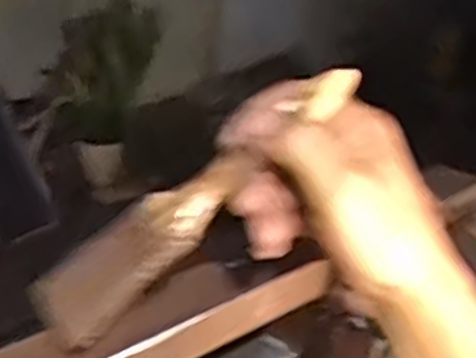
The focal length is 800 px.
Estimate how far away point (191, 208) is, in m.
0.393
